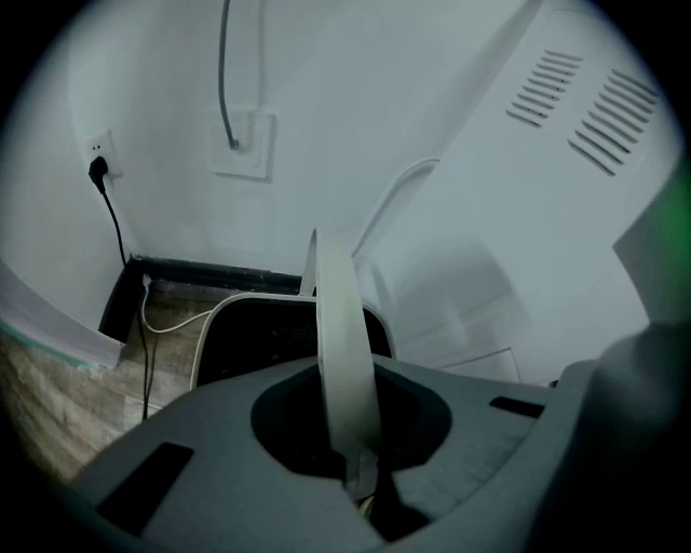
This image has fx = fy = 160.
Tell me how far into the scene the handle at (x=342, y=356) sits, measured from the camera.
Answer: about 8.3 centimetres
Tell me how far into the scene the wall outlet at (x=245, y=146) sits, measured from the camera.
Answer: about 15.9 centimetres
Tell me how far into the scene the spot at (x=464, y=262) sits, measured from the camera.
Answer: about 15.7 centimetres
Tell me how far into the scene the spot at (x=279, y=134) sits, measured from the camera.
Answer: about 15.7 centimetres
